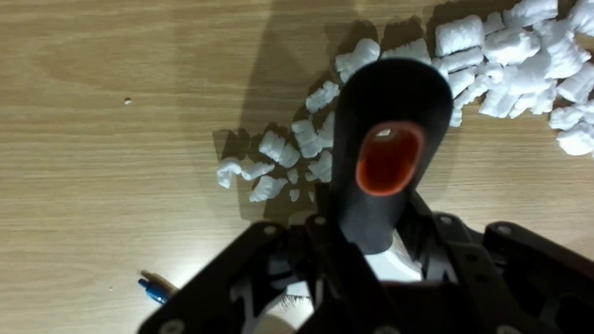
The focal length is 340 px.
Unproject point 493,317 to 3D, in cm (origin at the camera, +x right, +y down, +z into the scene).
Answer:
(4.1, 3.2, 7.3)

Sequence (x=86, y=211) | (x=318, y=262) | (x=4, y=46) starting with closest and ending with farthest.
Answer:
(x=318, y=262)
(x=4, y=46)
(x=86, y=211)

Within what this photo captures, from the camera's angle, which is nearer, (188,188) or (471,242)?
(471,242)

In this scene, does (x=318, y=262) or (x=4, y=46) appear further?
(x=4, y=46)

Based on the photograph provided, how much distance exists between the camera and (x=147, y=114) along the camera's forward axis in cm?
25.0

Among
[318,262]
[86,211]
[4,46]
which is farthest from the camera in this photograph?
[86,211]

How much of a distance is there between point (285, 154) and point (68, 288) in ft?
0.814

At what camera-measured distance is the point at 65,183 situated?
0.892ft

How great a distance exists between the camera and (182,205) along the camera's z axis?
0.942 feet

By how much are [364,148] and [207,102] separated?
170 mm

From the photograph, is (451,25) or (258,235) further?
(451,25)

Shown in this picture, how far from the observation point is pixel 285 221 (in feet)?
0.987

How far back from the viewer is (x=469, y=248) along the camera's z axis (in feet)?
0.334

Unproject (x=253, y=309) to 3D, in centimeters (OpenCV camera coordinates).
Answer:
(-1.4, 4.4, 10.6)

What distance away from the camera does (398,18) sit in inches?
9.06

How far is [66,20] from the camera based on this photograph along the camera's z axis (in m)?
0.220

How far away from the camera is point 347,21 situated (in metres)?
0.229

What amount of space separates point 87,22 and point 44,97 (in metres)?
0.064

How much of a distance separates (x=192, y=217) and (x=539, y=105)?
0.288 meters

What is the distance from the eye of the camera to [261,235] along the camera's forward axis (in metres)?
0.115

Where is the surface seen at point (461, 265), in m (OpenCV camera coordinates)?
(0.045, 0.027, 0.094)

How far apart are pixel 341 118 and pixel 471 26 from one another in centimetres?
17.3

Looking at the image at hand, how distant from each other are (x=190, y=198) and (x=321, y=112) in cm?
13.1
